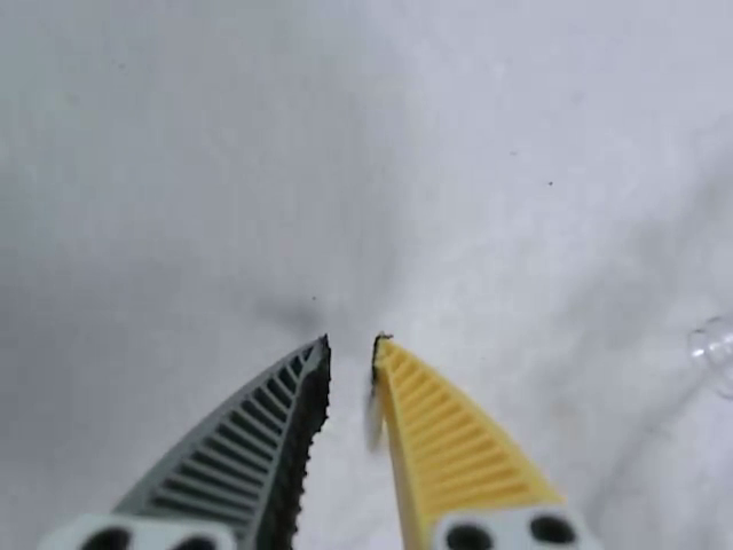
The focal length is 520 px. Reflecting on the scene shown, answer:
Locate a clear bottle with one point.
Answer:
(712, 345)

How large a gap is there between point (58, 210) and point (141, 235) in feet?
0.07

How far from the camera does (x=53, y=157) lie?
0.13 metres

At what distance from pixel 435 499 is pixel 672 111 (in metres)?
0.12

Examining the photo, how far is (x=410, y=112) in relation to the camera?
0.13m

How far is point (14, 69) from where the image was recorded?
0.13 m

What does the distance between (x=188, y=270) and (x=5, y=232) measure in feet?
0.15

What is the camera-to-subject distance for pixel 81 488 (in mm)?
137

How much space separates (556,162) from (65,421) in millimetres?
145

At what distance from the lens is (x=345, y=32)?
131 mm

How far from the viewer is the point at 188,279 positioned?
0.13 m

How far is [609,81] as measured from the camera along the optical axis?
5.37 inches

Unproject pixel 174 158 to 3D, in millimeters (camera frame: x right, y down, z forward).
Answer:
(-49, -30, 131)

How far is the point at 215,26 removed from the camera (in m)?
0.13

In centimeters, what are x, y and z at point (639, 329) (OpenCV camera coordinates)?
(7.5, 1.4, 14.2)
